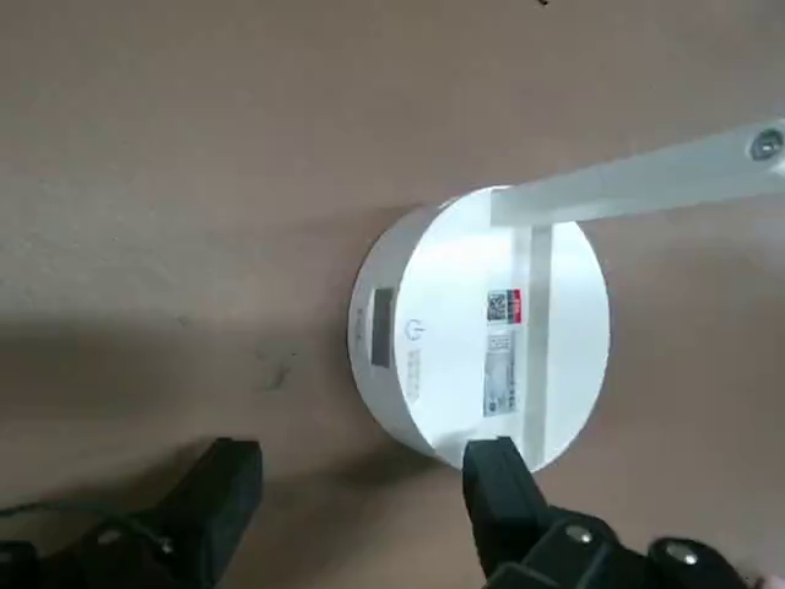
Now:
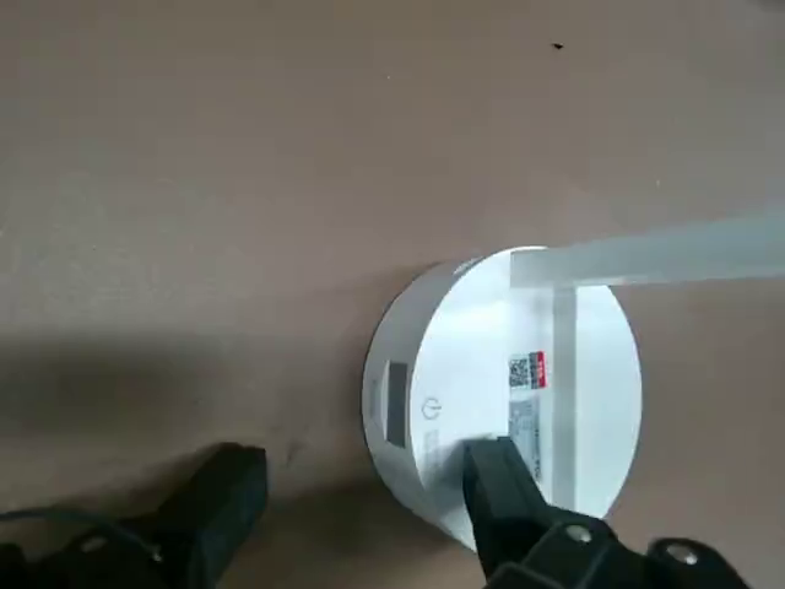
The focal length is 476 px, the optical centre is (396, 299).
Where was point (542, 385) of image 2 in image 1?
[518, 321]
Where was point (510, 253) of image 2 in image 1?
[491, 190]
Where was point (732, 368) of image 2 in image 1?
[693, 321]
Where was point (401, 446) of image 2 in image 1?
[385, 366]
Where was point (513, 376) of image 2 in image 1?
[491, 310]
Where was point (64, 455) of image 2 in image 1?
[61, 369]
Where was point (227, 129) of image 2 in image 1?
[217, 57]
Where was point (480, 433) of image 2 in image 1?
[459, 359]
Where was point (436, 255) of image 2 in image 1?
[419, 196]
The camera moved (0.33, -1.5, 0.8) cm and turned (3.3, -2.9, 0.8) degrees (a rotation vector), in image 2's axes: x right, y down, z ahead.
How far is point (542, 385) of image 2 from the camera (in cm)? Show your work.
Match in image 1: (518, 321)
Lens distortion: small
With the camera's turn undone = (518, 321) rotated by (-3.3, 2.9, -0.8) degrees = (545, 347)
Shift in y = 347 - 385 = -38 px
Pixels from centre = 347 - 299 = 48 px
Depth = (focal length * move down - pixels from centre * move ahead) / shift = (476 * (-1.5) - 48 * 0.8) / (-38) = (-714 - 38.4) / (-38) = -752.4 / (-38) = 19.8 cm
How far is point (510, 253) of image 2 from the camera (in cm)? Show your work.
Match in image 1: (491, 190)
Lens distortion: small
With the camera's turn undone = (491, 190) rotated by (-3.3, 2.9, -0.8) degrees = (514, 216)
Shift in y = 216 - 253 = -37 px
Pixels from centre = 216 - 299 = -83 px
Depth = (focal length * move down - pixels from centre * move ahead) / shift = (476 * (-1.5) - (-83) * 0.8) / (-37) = (-714 - (-66.4)) / (-37) = -647.6 / (-37) = 17.5 cm
